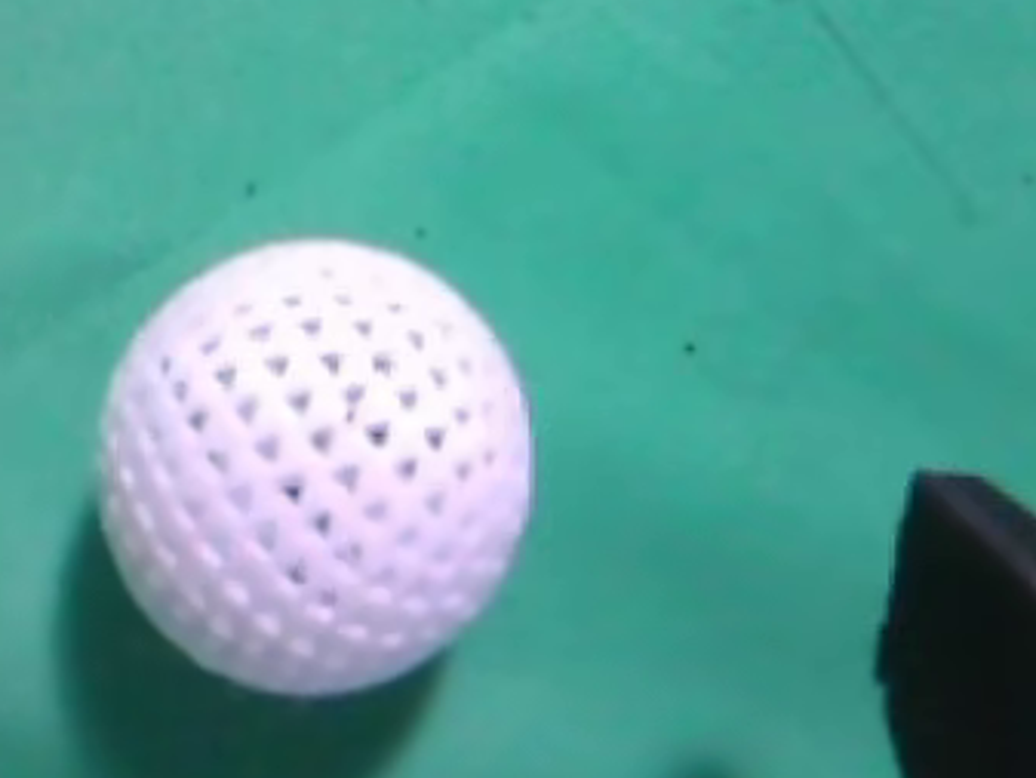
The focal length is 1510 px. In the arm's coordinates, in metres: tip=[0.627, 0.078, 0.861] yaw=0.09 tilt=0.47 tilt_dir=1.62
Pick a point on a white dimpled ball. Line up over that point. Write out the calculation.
White dimpled ball: pixel (318, 432)
Going straight down, the gripper lands at: (423, 581)
Gap right in the image ≈ -0.008 m
Gap up in the image ≈ 0.012 m
Image right, in the arm's axes = (cos(yaw), sin(yaw)) = (cos(0.09), sin(0.09)) = (0.996, 0.090)
Image up, in the arm's axes = (-sin(yaw), cos(yaw)) = (-0.090, 0.996)
Move = gap right * image right + gap up * image up = -0.008 * (0.996, 0.090) + 0.012 * (-0.090, 0.996) = (-0.009, 0.011) m
Goal = tip + move = (0.627, 0.078) + (-0.009, 0.011) = (0.618, 0.089) m
Length of the move = sqrt((-0.009)^2 + 0.011^2) = 0.014 m
Already lined up (within 0.02 m)? 0.014 < 0.02, so yes
